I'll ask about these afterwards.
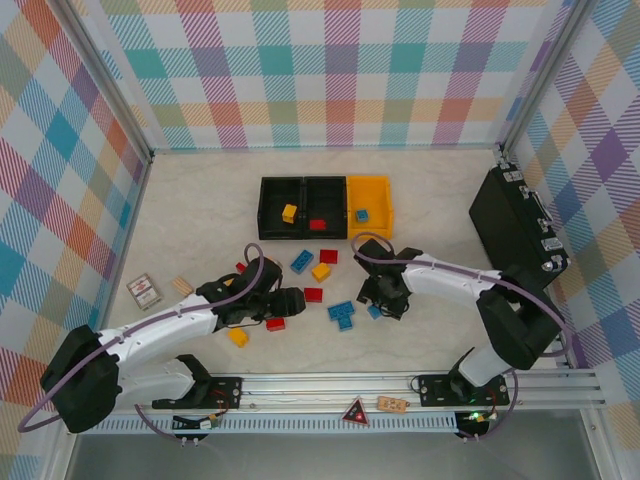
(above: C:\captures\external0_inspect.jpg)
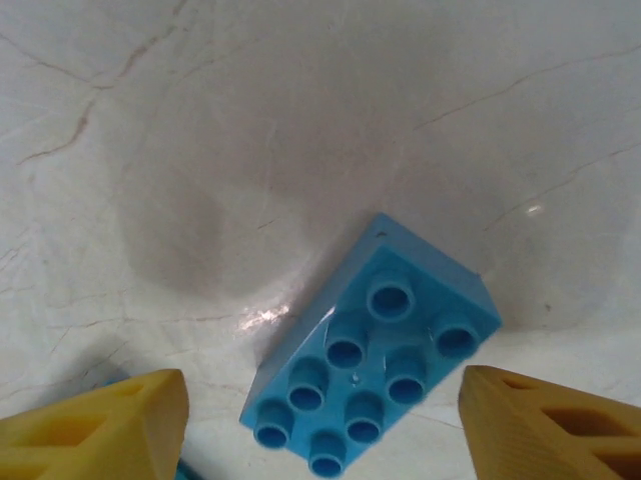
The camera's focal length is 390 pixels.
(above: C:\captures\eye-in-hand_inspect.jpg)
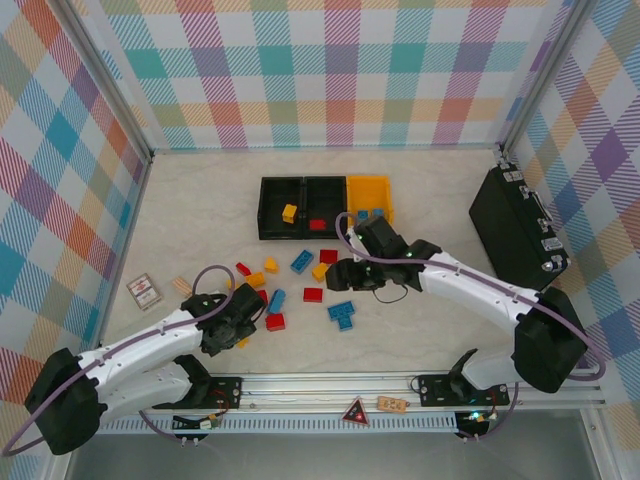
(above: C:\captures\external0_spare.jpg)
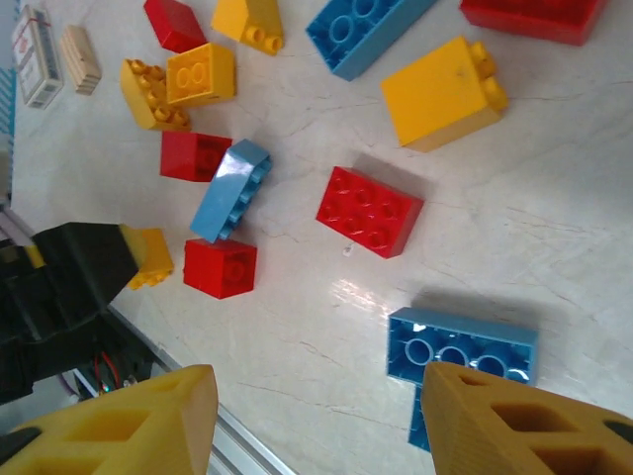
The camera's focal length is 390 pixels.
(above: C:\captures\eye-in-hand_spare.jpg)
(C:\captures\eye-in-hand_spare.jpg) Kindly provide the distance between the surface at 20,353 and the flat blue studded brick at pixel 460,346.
roughly 36.0 cm
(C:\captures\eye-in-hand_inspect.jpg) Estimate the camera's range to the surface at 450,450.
roughly 12.2 cm
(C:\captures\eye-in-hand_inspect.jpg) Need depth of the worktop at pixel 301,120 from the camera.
roughly 8.8 cm
